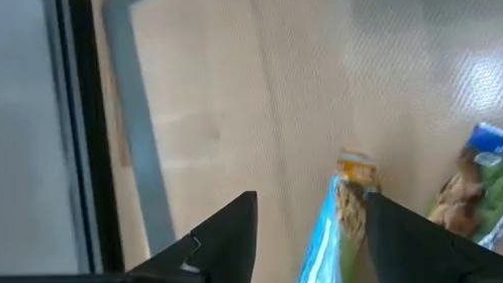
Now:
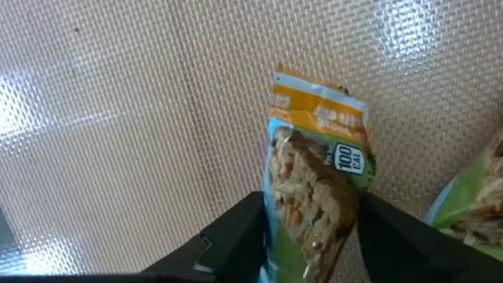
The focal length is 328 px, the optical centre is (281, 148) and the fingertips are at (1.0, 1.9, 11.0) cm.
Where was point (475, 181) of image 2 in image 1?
[431, 206]
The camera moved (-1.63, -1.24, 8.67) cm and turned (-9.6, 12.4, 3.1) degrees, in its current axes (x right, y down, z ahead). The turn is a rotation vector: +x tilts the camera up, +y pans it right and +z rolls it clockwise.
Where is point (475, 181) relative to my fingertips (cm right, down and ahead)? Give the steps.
Match in image 1: (431, 206)
Lens distortion: small
Without the rotation = (431, 206) rotated by (9.6, -12.4, -3.1) degrees = (352, 143)
Parallax in x = 352 - 475 = -123 px
Pixels from centre = 352 - 281 = 71 px
Depth = (focal length · move right - pixels from centre · move ahead) / parallax = (328 · (-1.63) - 71 · 8.67) / (-123) = (-534.64 - 615.57) / (-123) = -1150.21 / (-123) = 9.4 cm
Right of the camera = (x - centre x) · depth / focal length = (475 - 281) · 9.4 / 328 = 5.6 cm
Down from the camera = (y - centre y) · depth / focal length = (181 - 148) · 9.4 / 328 = 0.9 cm
Offset = (right, down, depth) - fingertips = (5.6, 0.9, 9.4) - (1.0, 1.9, 11.0) = (4.6, -1.0, -1.6) cm
Between the fingers? maybe
